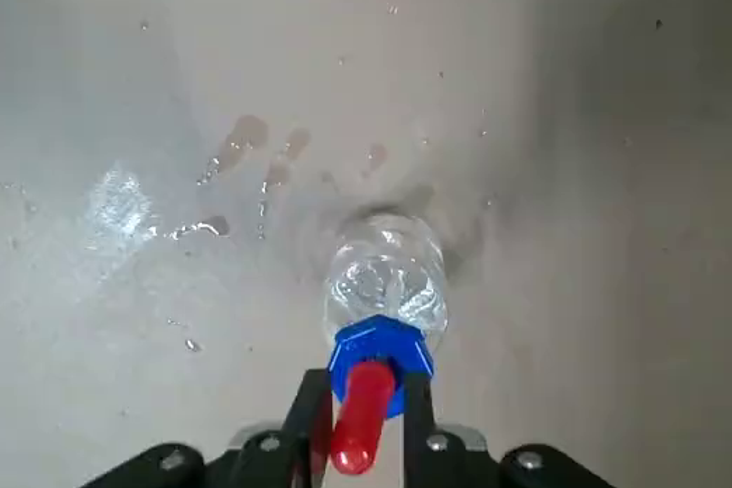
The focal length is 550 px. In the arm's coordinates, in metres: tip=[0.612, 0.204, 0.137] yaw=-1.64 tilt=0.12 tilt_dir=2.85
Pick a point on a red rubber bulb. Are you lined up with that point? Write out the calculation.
Red rubber bulb: at (352, 443)
Going straight down, the gripper lands at: (370, 397)
Offset right in the picture ≈ -0.004 m
Offset up in the picture ≈ -0.005 m
Picture right, in the arm's axes = (cos(yaw), sin(yaw)) = (cos(-1.64), sin(-1.64)) = (-0.069, -0.998)
Picture up, in the arm's axes = (-sin(yaw), cos(yaw)) = (0.998, -0.069)
Move = offset right · picture right + offset up · picture up = -0.004 · (-0.069, -0.998) + (-0.005) · (0.998, -0.069) = (-0.005, 0.004) m
Goal = tip + move = (0.612, 0.204) + (-0.005, 0.004) = (0.607, 0.208) m
Length of the move = √((-0.005)² + 0.004²) = 0.006 m
Lined up (within 0.02 m)? 0.006 < 0.02, so yes
